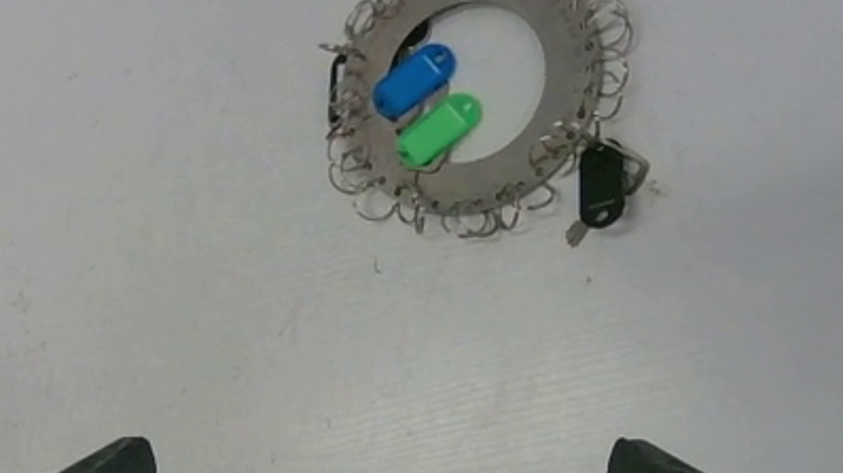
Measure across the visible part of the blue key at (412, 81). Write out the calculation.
Actual span ≈ 4.9 cm
Endpoints: (377, 110), (450, 51)
Span in the image = √((450 − 377)² + (110 − 51)²) = 94 px
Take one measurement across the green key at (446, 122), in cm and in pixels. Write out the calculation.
Actual span ≈ 4.9 cm
Endpoints: (401, 159), (475, 100)
Span in the image = √((475 − 401)² + (159 − 100)²) = 95 px
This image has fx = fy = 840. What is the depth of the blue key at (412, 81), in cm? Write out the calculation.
Depth = focal length × actual span / span in the image = 840 × 4.9 / 94 = 43.8 cm
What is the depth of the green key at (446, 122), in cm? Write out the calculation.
Depth = focal length × actual span / span in the image = 840 × 4.9 / 95 = 43.3 cm
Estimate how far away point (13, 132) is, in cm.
56.7
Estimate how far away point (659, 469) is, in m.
0.120
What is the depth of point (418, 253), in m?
0.434
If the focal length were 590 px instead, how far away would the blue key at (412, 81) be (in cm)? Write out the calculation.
Depth = focal length × actual span / span in the image = 590 × 4.9 / 94 = 30.8 cm
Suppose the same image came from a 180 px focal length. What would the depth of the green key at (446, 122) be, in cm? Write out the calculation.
Depth = focal length × actual span / span in the image = 180 × 4.9 / 95 = 9.3 cm
